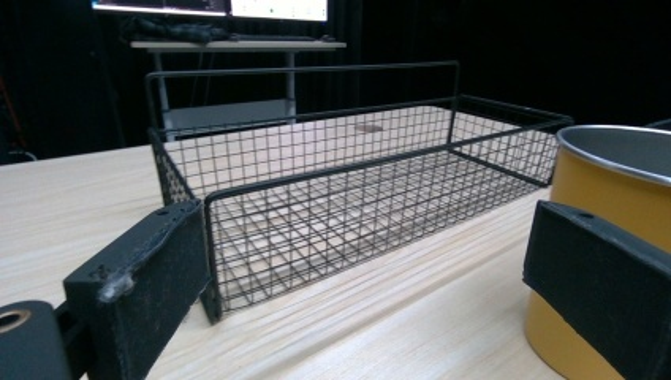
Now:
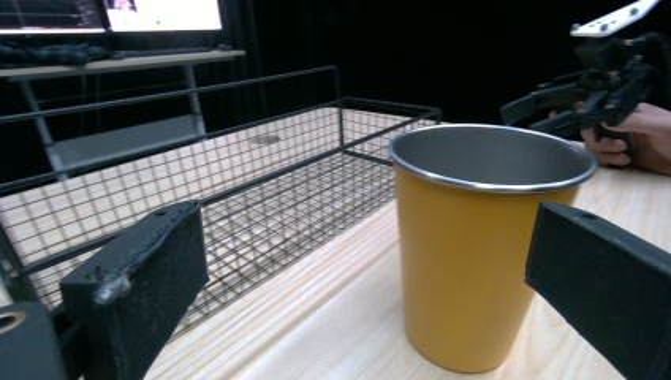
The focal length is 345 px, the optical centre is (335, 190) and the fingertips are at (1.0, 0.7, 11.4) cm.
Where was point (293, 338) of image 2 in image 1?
[405, 315]
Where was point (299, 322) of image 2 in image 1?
[411, 301]
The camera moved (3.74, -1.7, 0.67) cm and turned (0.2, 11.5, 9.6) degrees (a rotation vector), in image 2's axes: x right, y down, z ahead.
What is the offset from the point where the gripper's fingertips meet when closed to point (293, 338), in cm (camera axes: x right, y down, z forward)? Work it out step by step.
Match in image 1: (405, 315)
Lens distortion: small
Without the rotation = (405, 315) rotated by (-0.2, -11.5, -9.6) degrees = (355, 306)
Disparity in x = 355 - 293 = 62 px
Pixels from centre = 355 - 335 = 20 px
Depth = (focal length · move right - pixels from centre · move ahead) / disparity = (345 · 3.74 - 20 · 0.67) / 62 = (1290.3 - 13.4) / 62 = 1276.9 / 62 = 20.6 cm
Right of the camera = (x - centre x) · depth / focal length = (293 - 335) · 20.6 / 345 = -2.5 cm
Down from the camera = (y - centre y) · depth / focal length = (338 - 190) · 20.6 / 345 = 8.8 cm
Offset = (right, down, depth) - fingertips = (-2.5, 8.8, 20.6) - (1.0, 0.7, 11.4) = (-3.5, 8.1, 9.2) cm
Would the fingertips close on that exact spot? no
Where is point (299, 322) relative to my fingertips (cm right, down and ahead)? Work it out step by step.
Match in image 1: (411, 301)
Lens distortion: small
Without the rotation = (411, 301) rotated by (-0.2, -11.5, -9.6) degrees = (358, 291)
Disparity in x = 358 - 299 = 59 px
Pixels from centre = 358 - 335 = 23 px
Depth = (focal length · move right - pixels from centre · move ahead) / disparity = (345 · 3.74 - 23 · 0.67) / 59 = (1290.3 - 15.41) / 59 = 1274.89 / 59 = 21.6 cm
Right of the camera = (x - centre x) · depth / focal length = (299 - 335) · 21.6 / 345 = -2.3 cm
Down from the camera = (y - centre y) · depth / focal length = (322 - 190) · 21.6 / 345 = 8.3 cm
Offset = (right, down, depth) - fingertips = (-2.3, 8.3, 21.6) - (1.0, 0.7, 11.4) = (-3.3, 7.6, 10.2) cm
Would the fingertips close on that exact spot? no
